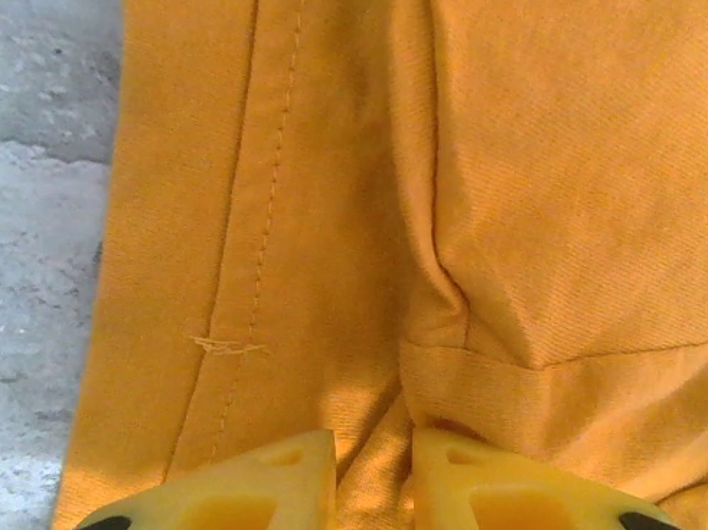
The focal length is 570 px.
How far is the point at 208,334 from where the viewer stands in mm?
88

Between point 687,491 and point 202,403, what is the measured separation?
10.3 cm

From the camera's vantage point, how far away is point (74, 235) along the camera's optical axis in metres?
0.08

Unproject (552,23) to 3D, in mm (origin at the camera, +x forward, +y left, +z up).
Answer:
(69, -25, 30)

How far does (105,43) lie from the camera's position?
2.72 inches

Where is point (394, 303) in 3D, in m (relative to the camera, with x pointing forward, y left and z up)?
(0.091, -0.007, -0.006)

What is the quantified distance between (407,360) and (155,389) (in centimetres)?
4.0

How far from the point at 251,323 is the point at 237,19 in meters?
0.04

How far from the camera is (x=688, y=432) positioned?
0.337 feet

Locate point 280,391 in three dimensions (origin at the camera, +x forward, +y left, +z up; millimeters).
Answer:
(95, 12, -21)

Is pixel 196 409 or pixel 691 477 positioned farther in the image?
pixel 691 477

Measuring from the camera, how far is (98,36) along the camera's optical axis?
0.225 ft

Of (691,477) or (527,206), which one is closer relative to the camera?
(527,206)

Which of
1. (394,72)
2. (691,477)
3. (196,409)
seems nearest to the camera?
(394,72)

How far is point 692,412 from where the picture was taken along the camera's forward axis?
102 millimetres

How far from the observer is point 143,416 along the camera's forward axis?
91mm

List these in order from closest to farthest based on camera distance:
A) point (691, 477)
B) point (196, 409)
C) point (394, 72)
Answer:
1. point (394, 72)
2. point (196, 409)
3. point (691, 477)

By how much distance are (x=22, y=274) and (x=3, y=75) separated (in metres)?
0.03

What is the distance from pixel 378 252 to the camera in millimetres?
88

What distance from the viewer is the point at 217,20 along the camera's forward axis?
69 mm

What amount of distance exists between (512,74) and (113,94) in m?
0.05

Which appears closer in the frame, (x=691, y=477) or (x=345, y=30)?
(x=345, y=30)

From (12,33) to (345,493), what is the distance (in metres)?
0.08
